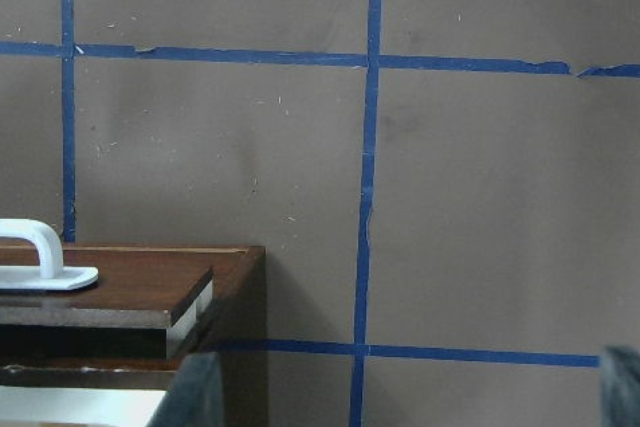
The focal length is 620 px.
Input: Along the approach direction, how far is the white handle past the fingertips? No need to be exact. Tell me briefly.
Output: Close to 0.21 meters.
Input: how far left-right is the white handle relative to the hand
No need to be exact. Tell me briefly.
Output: 0.21 meters left to line up with the white handle.
